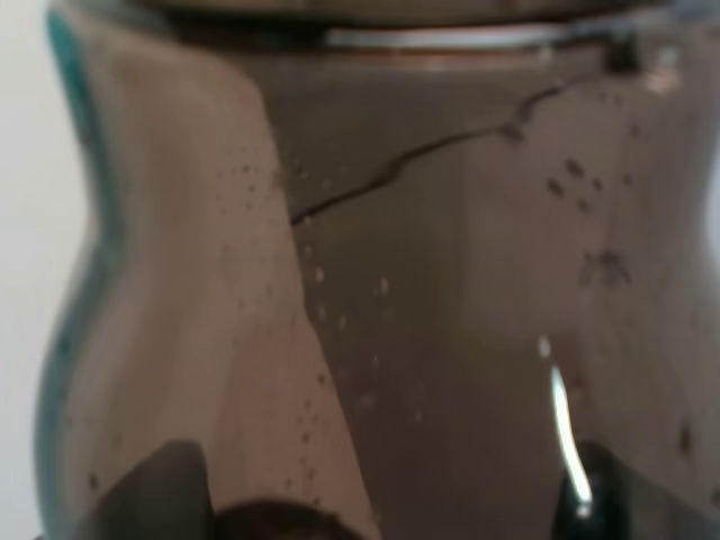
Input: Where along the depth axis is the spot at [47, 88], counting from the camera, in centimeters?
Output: approx. 24.5cm
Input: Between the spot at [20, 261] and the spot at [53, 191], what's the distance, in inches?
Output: approx. 1.1in
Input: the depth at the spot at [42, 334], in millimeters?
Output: approx. 221mm
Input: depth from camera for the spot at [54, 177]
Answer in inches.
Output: approx. 9.4in
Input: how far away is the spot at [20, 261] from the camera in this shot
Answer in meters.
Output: approx. 0.222m
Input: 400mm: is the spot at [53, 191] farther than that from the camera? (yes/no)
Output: no
